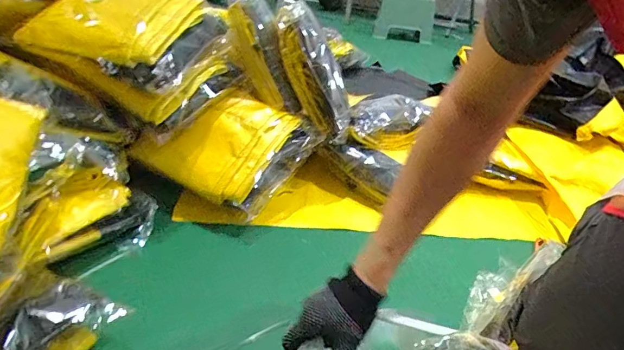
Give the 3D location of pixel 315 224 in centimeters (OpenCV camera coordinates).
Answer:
(0.7, 9.2, 77.0)

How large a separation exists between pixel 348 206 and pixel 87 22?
0.552 metres

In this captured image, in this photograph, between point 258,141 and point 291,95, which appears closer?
point 258,141

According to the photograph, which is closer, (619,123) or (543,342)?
(543,342)

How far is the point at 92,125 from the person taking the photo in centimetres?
66.4

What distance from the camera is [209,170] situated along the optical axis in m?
0.721

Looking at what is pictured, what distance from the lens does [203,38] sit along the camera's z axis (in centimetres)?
74.7

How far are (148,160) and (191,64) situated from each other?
7.44 inches

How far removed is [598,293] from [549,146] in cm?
93.0

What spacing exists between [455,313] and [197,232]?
466mm

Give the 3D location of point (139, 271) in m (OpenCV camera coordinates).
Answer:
(-0.257, 0.144, 0.620)

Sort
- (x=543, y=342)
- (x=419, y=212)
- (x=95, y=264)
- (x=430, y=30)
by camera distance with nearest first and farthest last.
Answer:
(x=543, y=342) < (x=419, y=212) < (x=95, y=264) < (x=430, y=30)

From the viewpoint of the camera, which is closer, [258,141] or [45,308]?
[45,308]

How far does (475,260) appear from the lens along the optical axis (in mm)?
760

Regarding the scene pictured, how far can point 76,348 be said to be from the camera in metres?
0.466

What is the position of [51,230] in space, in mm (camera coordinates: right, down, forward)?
(-363, 77, 578)

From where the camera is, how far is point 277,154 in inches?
29.89

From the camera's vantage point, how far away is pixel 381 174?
840 millimetres

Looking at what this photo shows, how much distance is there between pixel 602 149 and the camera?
1.107 meters

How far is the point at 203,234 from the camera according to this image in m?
0.709

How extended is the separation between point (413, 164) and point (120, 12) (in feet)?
1.800

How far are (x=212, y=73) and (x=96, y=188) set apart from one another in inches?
11.25

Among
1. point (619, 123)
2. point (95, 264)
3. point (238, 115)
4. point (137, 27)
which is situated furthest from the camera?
point (619, 123)
